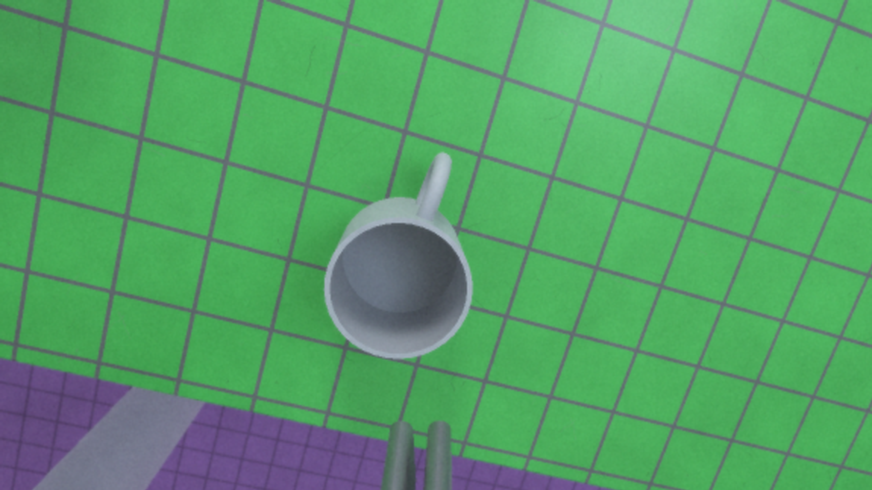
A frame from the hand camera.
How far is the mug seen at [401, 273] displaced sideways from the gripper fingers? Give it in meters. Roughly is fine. left: 0.04 m
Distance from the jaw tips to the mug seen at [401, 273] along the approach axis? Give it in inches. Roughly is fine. 11 in
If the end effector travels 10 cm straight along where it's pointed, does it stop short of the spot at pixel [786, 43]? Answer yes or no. yes
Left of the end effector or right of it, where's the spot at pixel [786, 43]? right
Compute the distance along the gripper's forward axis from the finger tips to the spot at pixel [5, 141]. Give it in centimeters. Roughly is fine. 27 cm
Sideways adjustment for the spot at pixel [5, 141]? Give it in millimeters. left: 266 mm
